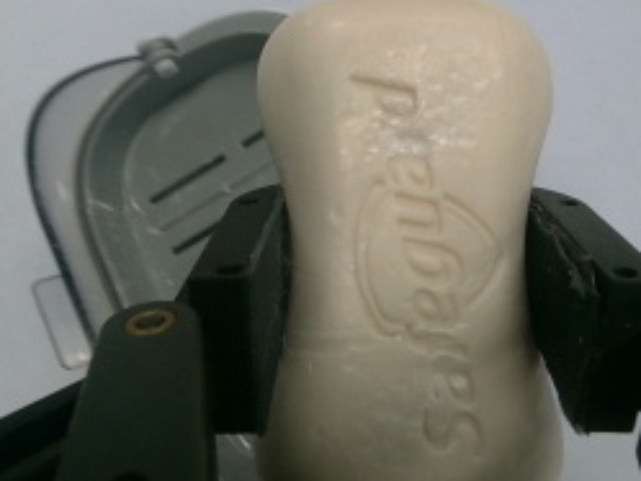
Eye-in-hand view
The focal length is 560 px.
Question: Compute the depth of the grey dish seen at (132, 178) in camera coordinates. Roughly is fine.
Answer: 16 cm

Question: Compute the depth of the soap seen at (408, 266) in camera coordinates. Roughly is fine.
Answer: 8 cm

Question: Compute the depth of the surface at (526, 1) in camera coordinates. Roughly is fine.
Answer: 20 cm

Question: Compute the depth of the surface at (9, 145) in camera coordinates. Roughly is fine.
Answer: 19 cm

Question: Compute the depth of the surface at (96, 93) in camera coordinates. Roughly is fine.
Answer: 14 cm

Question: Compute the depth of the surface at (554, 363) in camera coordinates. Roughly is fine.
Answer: 8 cm

